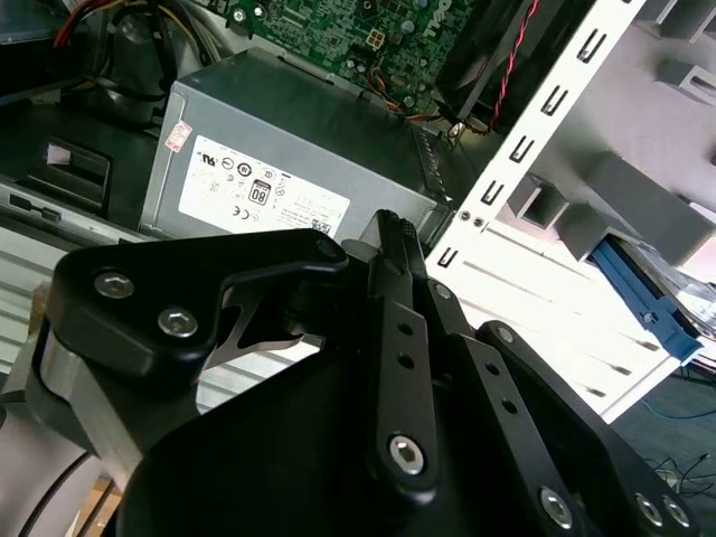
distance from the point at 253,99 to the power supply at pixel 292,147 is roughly 1.5 in
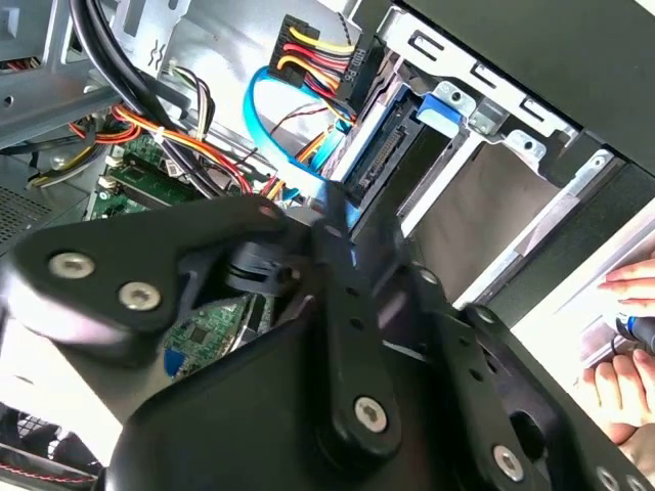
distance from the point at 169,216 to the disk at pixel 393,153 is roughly 4.2 in
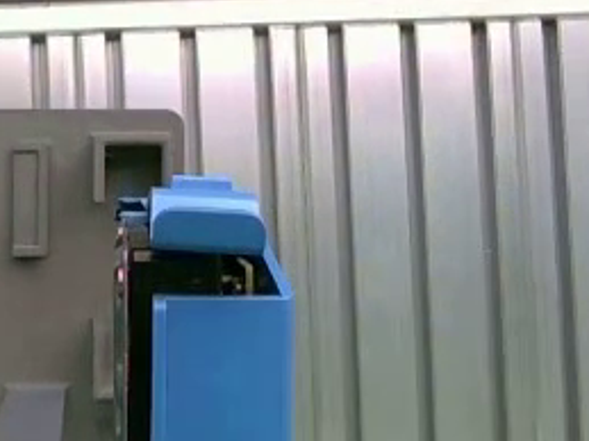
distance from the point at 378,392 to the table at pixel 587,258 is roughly 5.3 in
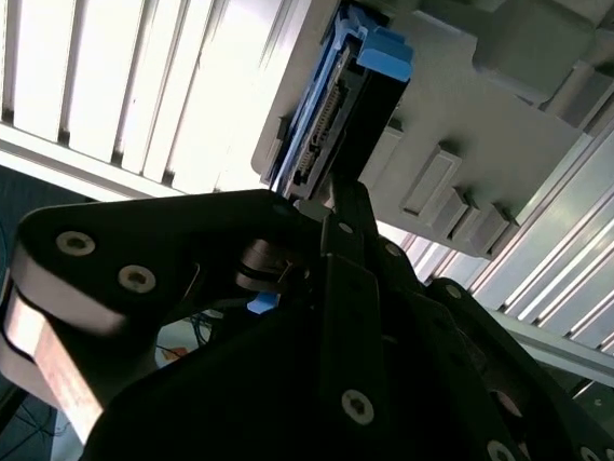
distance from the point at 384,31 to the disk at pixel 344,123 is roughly 1.2 in
